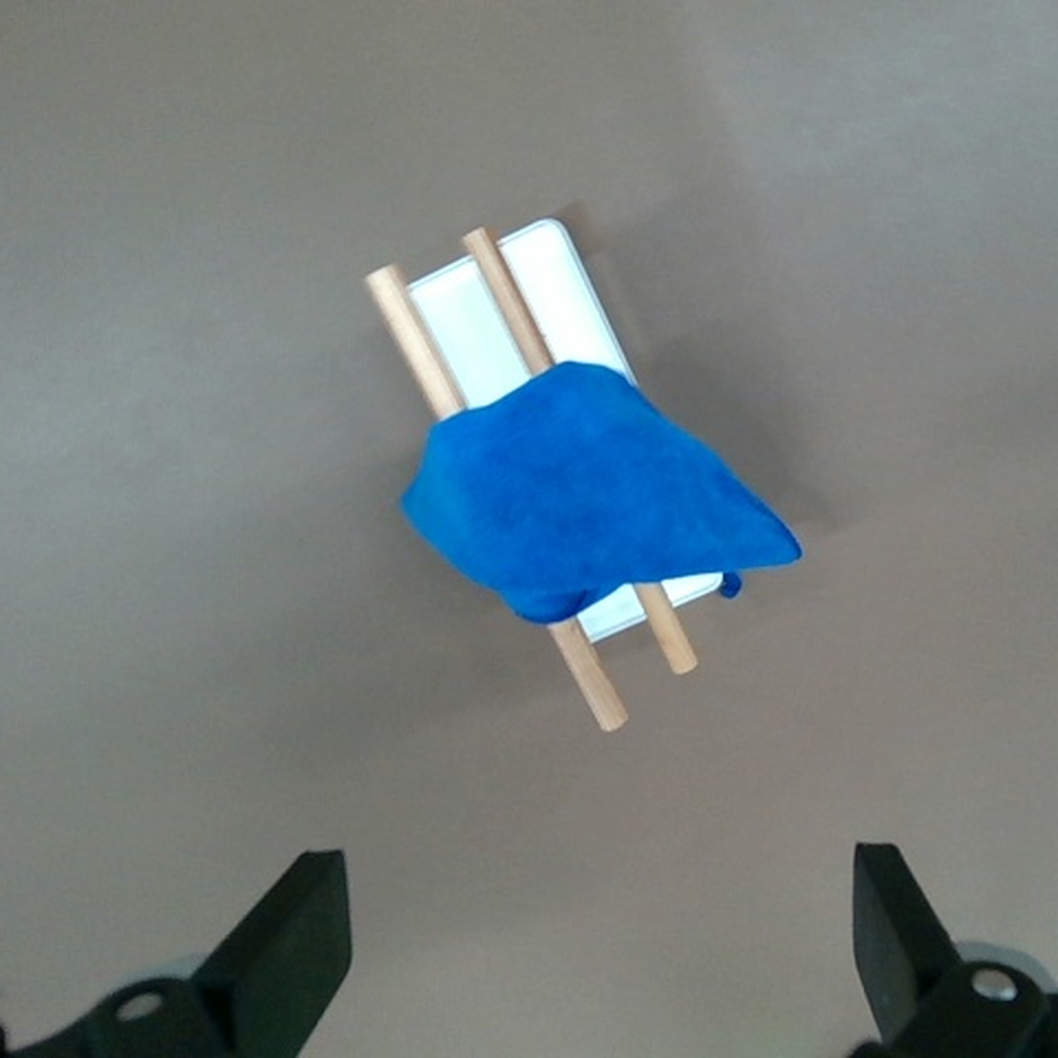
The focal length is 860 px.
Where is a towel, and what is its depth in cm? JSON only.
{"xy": [560, 494], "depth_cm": 38.8}
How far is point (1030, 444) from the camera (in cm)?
51.8
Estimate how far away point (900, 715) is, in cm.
57.0
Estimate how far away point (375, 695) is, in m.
0.560
